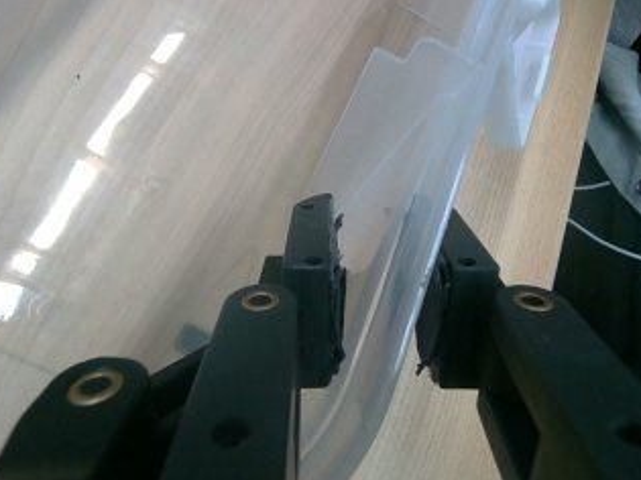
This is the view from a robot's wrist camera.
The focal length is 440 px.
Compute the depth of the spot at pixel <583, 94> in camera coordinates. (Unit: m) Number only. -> 0.231
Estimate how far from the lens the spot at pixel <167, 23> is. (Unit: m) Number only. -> 0.189
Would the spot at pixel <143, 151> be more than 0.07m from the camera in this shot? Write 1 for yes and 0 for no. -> 1
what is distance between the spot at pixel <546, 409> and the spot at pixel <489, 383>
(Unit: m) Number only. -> 0.022
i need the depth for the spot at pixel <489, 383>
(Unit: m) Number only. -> 0.077
